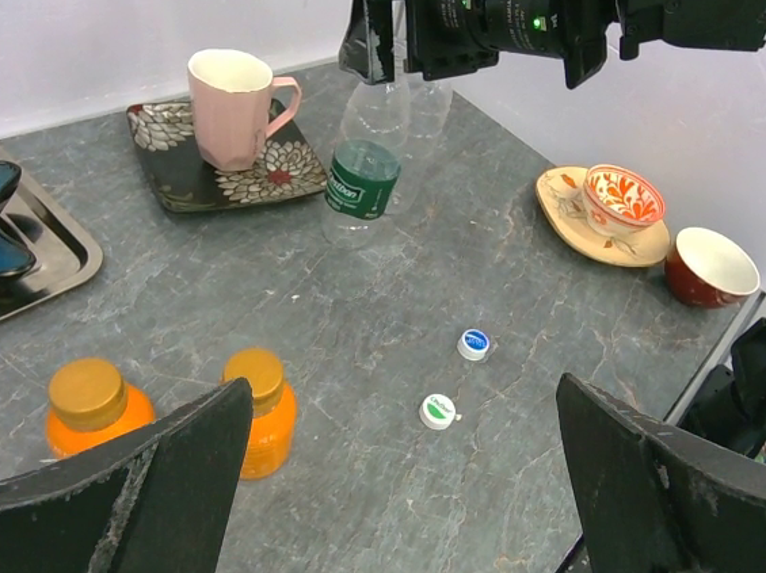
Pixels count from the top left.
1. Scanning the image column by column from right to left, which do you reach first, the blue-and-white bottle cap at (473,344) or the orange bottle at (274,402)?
the blue-and-white bottle cap
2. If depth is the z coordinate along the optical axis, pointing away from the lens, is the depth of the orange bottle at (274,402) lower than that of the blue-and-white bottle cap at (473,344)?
yes
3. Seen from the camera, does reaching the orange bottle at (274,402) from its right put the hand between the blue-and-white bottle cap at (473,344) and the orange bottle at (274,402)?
yes
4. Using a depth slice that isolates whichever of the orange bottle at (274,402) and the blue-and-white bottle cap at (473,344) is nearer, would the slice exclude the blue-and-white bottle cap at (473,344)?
yes
